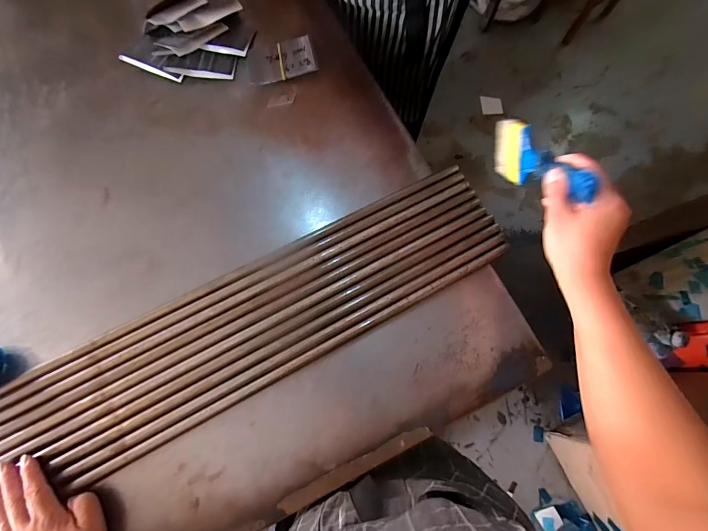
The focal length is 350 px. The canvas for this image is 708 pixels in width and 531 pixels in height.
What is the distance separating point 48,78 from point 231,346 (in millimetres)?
539

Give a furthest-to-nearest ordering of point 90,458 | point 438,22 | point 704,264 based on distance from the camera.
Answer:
point 704,264 → point 438,22 → point 90,458

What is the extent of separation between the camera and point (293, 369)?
44.9 cm

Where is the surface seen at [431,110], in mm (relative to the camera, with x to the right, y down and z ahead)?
(373, -745, 1678)

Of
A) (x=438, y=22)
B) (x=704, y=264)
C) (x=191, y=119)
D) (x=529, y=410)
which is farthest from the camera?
(x=529, y=410)

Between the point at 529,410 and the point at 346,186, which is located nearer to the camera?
the point at 346,186

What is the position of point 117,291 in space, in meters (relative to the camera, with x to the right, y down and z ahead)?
(-0.325, 0.036, 0.480)

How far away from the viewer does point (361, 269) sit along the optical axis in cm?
48.4

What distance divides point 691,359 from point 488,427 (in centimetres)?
68.9

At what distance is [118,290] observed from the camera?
48.0 centimetres

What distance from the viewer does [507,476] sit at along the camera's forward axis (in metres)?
1.18

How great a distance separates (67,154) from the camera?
536mm

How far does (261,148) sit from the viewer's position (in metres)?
0.54

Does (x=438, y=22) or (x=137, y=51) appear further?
(x=438, y=22)

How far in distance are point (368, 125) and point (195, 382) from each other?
0.45 meters

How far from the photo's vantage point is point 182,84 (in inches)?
22.54

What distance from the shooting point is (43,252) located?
0.49 metres

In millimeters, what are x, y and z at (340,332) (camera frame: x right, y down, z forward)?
(-19, 88, 464)

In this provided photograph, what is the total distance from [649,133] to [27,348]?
7.629 ft

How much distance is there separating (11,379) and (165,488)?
0.816 feet

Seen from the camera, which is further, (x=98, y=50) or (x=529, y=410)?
(x=529, y=410)

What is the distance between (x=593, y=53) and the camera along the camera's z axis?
177.6 centimetres

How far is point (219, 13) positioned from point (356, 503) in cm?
74.5
